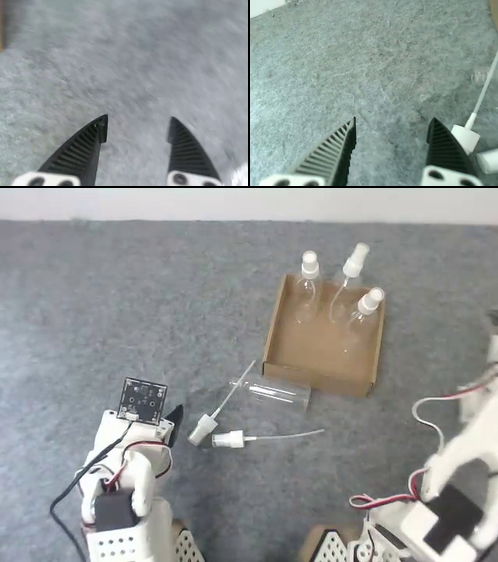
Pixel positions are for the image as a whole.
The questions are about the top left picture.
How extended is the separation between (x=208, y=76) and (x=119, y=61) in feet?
0.332

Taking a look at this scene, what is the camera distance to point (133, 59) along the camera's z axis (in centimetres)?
18.3

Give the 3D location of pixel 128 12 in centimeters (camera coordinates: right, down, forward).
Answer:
(0.1, -7.8, 16.9)

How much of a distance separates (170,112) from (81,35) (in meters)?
0.128

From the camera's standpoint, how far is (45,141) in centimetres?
20.3

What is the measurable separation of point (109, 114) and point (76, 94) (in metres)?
0.043

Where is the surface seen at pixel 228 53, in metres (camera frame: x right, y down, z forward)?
(0.110, -0.044, 0.191)

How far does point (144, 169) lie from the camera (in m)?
0.227

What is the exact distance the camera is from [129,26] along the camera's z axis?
0.568ft

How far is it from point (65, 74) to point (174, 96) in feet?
0.398

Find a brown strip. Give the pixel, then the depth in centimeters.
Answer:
(2, 27), 16.3 centimeters

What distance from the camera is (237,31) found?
185 mm

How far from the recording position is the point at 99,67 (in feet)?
0.600

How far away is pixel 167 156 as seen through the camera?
0.734ft

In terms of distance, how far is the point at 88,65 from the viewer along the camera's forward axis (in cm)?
18.1
